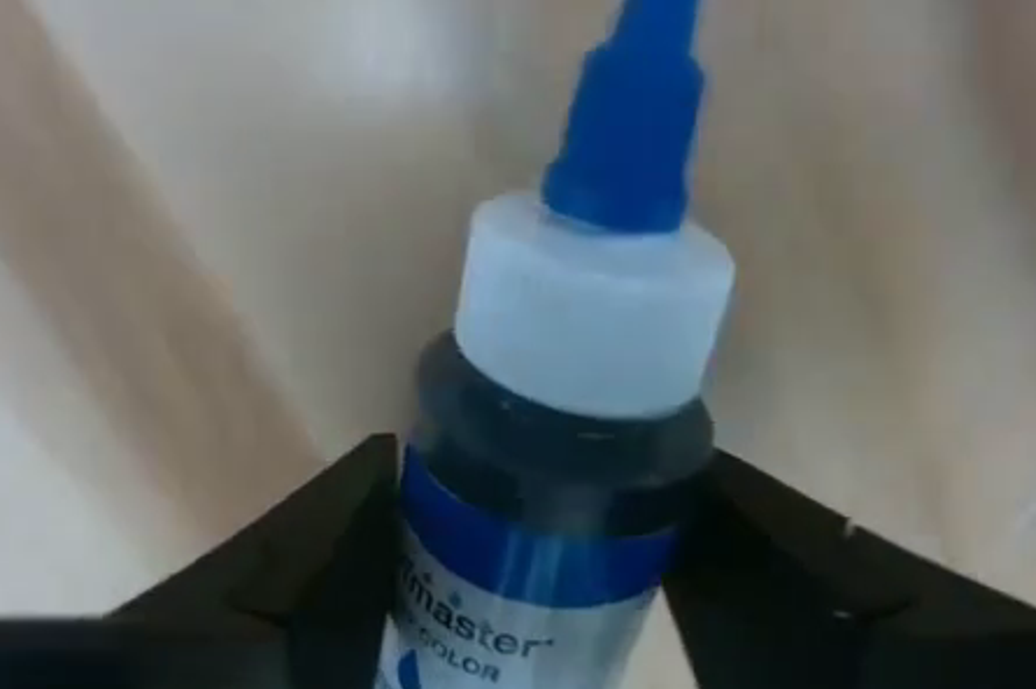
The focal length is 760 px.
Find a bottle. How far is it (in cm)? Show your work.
Location: (557, 452)
Opposite edges: (452, 330), (703, 369)
Span in pixels = √((703 - 452)² + (369 - 330)²) = 254 px
Real span ≈ 2.6 cm
Depth = focal length · real span / span in pixels = 760 · 2.6 / 254 = 7.8 cm
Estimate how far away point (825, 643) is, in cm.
6.3
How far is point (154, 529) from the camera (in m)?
0.13
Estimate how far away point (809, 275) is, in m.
0.10
